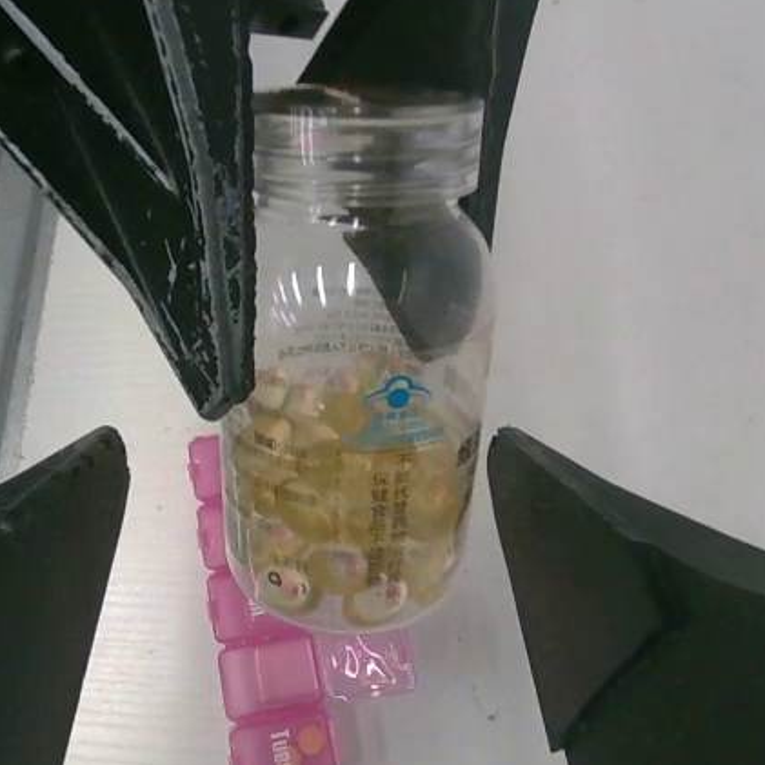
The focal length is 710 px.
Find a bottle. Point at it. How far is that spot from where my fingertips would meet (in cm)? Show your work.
Where the fingertips would meet: at (308, 443), depth ≈ 14.9 cm
Bottle: at (351, 446), depth ≈ 11.6 cm
Forward = object depth − fingertip depth = 11.6 − 14.9 = -3.3 cm
Right of the fingertips ≈ 0.7 cm
Down from the fingertips ≈ -0.3 cm
Total distance = √(forward² + right² + down²) = √((-3.3)² + 0.7² + (-0.3)²) = 3.4 cm
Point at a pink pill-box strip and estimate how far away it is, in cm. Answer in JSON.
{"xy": [278, 673], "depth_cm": 27.2}
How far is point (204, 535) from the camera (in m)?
0.290
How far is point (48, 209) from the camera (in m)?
0.378
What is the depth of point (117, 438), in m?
0.142
